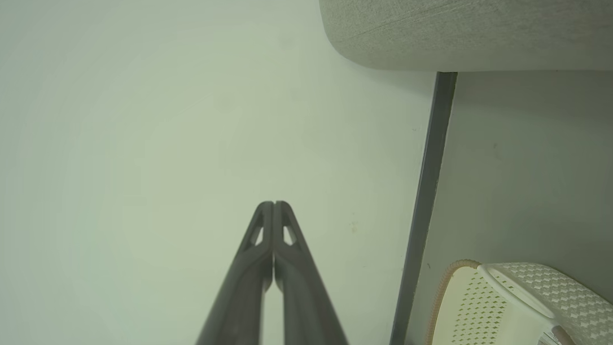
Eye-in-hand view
Can you tell me whether the surface at <555, 1> or the surface at <148, 81> is closer to the camera?
the surface at <555, 1>

the depth at the surface at <154, 273>?
0.61 m

The surface at <511, 218> nearer to the lens than the surface at <493, 60>? (Y/N)
N

The surface at <554, 9> is it farther from camera than the surface at <152, 145>? (Y/N)
N

